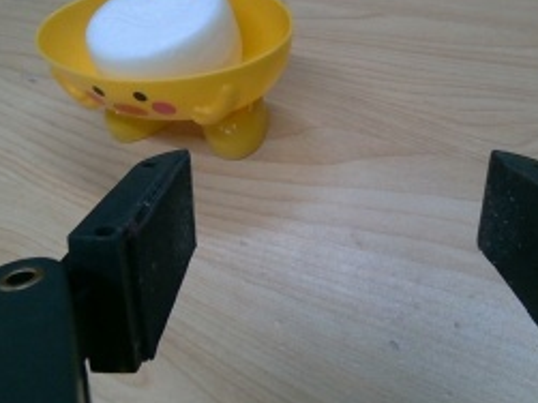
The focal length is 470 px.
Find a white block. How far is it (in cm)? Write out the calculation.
Pixel: (163, 26)
Edge pixels: (88, 26), (234, 26)
Size in pixels = 234 − 88 = 146 px
True size ≈ 6.2 cm
Distance from the camera = focal length × true size ÷ size in pixels = 470 × 6.2 ÷ 146 = 20.0 cm
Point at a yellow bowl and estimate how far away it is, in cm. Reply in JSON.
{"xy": [161, 95], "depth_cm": 18.3}
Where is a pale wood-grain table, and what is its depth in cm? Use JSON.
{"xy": [444, 37], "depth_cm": 25.8}
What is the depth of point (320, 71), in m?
0.255
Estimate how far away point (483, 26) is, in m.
0.259
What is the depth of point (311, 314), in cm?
17.0
